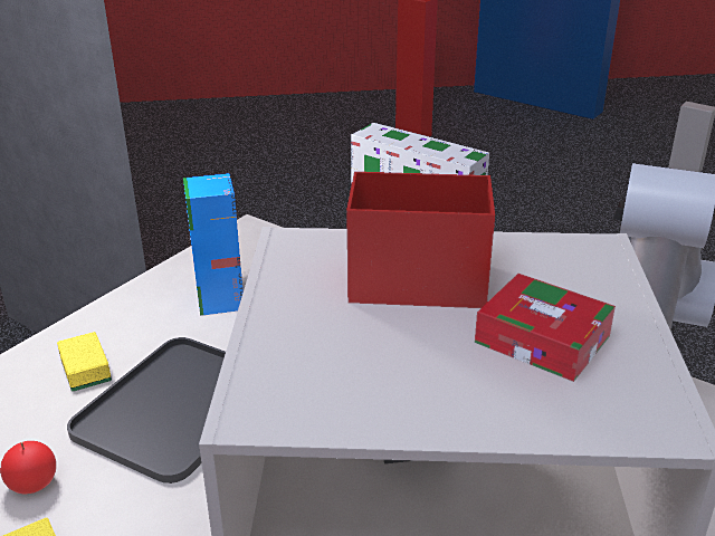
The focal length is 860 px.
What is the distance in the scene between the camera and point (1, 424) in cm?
112.0

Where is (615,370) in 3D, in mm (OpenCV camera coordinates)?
(189, 75, 626)

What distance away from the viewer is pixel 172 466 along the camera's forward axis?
105.1 centimetres

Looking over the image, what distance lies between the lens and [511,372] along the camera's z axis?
0.625m

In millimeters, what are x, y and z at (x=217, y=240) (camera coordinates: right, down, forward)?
(-208, -41, 1270)

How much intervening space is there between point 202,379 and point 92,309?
26.8cm

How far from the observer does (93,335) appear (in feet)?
4.050

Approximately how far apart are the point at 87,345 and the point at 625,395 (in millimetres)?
837

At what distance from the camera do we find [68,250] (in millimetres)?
2335

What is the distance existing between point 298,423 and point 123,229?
1656 mm

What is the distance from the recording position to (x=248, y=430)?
1.880 ft

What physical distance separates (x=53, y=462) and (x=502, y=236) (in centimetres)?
59.9

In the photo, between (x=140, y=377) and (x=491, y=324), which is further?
(x=140, y=377)

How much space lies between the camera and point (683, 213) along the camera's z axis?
895 millimetres

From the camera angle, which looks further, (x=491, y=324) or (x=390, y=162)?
(x=390, y=162)

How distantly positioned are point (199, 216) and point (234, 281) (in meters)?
0.126

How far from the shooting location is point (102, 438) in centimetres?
109.4

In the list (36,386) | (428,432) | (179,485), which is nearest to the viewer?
(428,432)

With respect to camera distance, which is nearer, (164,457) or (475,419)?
(475,419)

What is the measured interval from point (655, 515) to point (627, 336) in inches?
5.59

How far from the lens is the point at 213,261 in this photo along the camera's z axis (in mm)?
1287

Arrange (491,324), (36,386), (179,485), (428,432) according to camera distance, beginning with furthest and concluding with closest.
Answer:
(36,386)
(179,485)
(491,324)
(428,432)

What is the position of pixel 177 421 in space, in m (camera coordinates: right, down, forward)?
(-0.236, 0.201, 1.120)
